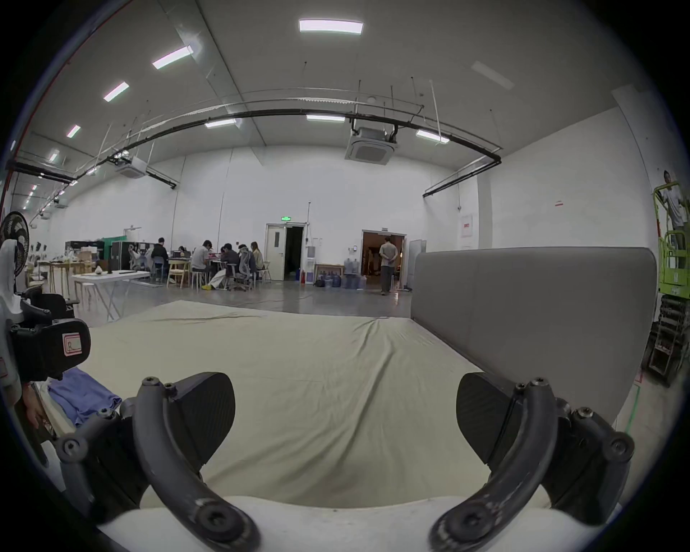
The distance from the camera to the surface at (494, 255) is 0.68 metres.
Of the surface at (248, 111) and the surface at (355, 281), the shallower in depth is the surface at (248, 111).
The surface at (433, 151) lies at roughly 6.23 metres from the camera.
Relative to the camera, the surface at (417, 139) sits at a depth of 5.72 metres.
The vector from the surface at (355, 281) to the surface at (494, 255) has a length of 5.87 metres.
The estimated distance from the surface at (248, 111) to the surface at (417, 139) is 5.43 metres.
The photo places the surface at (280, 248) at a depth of 7.09 metres.
